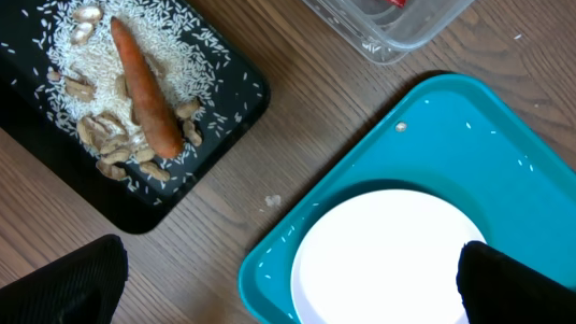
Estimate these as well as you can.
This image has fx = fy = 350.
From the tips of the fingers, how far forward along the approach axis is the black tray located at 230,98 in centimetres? Roughly 22.7 cm.
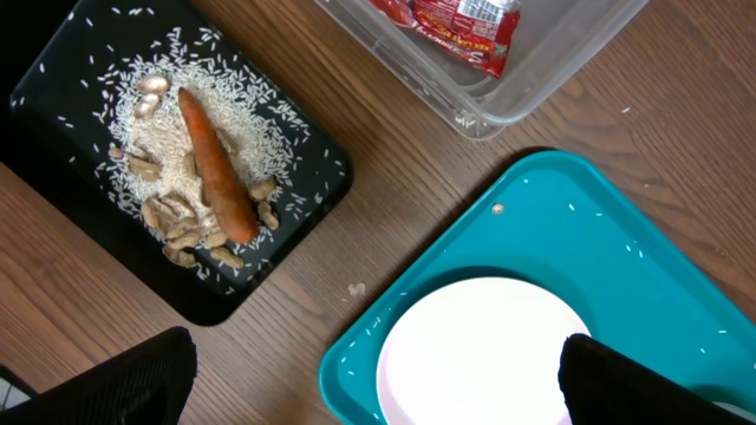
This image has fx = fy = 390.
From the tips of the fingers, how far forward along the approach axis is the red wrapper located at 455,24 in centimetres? Roughly 23.3 cm.
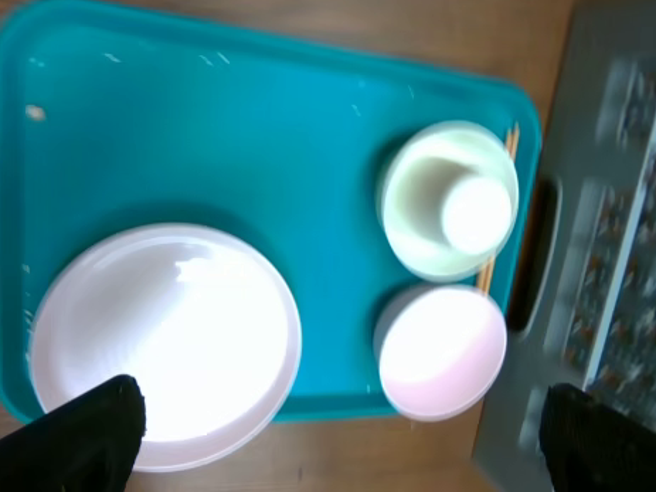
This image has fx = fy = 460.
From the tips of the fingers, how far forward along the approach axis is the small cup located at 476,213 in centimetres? Roughly 22.1 cm.
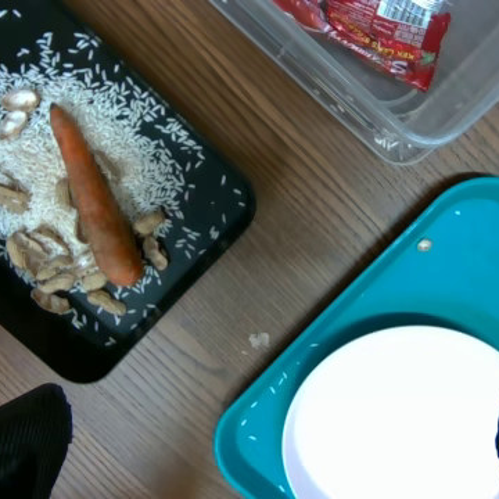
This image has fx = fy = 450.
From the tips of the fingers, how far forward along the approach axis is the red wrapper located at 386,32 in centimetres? Roughly 23.4 cm.
